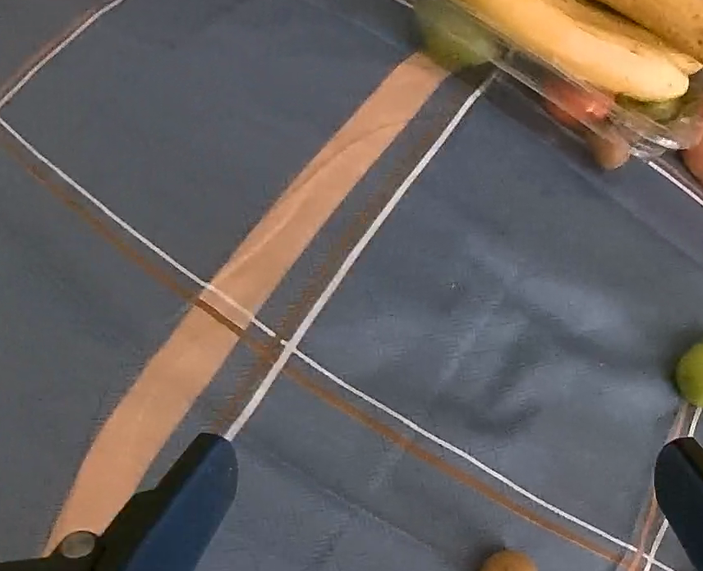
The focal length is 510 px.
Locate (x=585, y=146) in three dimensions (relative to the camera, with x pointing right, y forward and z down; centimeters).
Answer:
(13.3, 26.3, -8.2)

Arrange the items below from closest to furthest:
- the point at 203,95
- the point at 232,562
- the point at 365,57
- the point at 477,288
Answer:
the point at 232,562, the point at 477,288, the point at 203,95, the point at 365,57

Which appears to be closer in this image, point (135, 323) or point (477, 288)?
point (135, 323)

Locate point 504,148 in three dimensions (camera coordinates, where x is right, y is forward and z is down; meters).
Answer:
(0.082, 0.261, -0.076)

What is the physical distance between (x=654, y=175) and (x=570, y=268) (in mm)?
103

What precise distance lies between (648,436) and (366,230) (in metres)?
0.173

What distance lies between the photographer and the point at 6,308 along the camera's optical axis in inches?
7.91

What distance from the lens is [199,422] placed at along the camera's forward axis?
19.7cm

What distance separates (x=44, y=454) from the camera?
18.2 centimetres

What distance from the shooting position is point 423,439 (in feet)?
0.669

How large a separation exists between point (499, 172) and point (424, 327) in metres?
0.097

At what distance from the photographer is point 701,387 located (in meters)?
0.204

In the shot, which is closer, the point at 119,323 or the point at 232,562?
the point at 232,562

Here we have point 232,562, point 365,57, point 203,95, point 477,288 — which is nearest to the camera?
point 232,562

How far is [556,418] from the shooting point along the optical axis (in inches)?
8.36

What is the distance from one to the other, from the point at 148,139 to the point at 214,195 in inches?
2.06

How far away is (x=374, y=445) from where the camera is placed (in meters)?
0.201

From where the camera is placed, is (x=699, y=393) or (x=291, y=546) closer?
(x=291, y=546)

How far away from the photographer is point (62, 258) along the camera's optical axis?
0.213 m

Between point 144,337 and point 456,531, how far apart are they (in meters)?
0.155

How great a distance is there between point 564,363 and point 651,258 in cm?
8.9

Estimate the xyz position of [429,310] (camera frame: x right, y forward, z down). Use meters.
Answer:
(0.035, 0.224, 0.011)

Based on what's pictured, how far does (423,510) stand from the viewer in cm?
19.3
